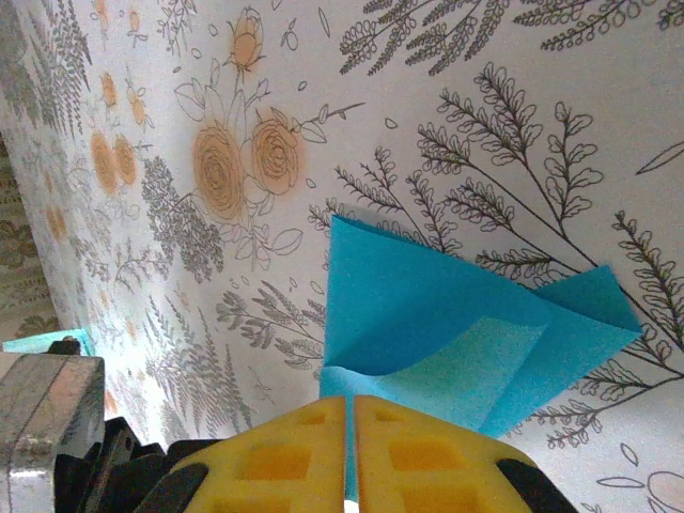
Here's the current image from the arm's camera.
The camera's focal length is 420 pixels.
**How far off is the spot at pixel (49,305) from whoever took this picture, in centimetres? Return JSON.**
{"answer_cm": 61.1}

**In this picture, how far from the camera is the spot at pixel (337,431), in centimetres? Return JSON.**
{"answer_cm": 7.3}

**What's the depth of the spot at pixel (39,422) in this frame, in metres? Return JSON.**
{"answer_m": 0.109}

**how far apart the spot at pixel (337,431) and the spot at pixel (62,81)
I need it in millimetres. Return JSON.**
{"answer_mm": 332}

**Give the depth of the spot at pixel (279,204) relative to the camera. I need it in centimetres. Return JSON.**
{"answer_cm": 15.2}

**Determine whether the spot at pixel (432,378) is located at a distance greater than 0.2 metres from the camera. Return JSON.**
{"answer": false}

